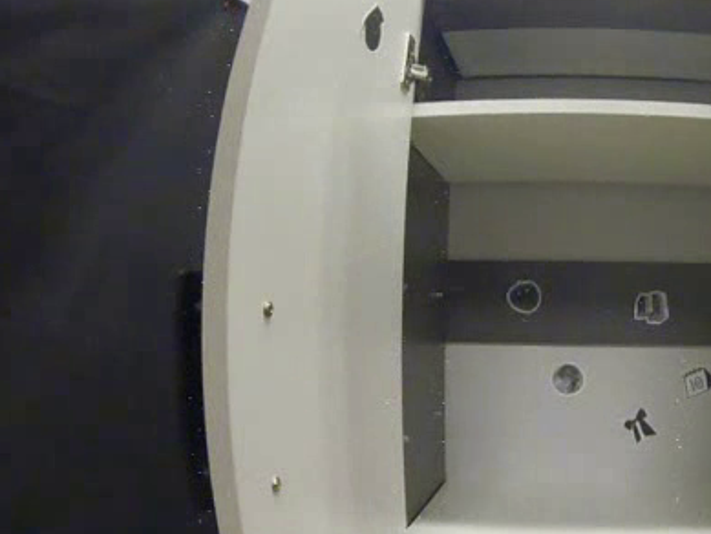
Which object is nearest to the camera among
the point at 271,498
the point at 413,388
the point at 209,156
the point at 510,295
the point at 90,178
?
the point at 271,498

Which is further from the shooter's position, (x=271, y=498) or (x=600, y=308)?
(x=600, y=308)

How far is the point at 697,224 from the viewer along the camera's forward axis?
0.631 m

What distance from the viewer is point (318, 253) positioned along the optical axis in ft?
1.172

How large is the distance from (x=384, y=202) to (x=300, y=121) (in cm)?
14.5

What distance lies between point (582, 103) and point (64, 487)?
0.898 metres

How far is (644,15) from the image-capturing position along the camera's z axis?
0.507 meters

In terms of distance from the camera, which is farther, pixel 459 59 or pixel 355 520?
pixel 459 59

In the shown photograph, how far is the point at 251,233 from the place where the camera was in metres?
0.287

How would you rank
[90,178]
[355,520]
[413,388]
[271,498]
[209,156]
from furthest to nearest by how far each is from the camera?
[209,156] > [90,178] > [413,388] > [355,520] > [271,498]

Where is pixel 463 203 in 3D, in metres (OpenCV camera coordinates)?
(0.132, -0.091, 0.737)

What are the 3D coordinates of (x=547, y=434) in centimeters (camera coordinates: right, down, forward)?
(23.1, 23.5, 67.6)

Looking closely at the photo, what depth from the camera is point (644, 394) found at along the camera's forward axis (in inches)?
25.05

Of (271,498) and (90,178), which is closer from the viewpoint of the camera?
(271,498)

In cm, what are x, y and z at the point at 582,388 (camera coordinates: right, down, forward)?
(27.1, 16.7, 66.5)

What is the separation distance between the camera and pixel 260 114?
11.41 inches

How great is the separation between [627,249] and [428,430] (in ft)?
1.119

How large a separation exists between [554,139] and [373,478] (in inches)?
15.22

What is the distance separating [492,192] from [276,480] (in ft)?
1.762

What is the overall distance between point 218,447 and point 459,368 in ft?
1.658

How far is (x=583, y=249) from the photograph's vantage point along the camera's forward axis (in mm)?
679

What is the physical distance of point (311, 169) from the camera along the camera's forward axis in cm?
34.7

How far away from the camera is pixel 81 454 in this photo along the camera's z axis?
2.706 ft
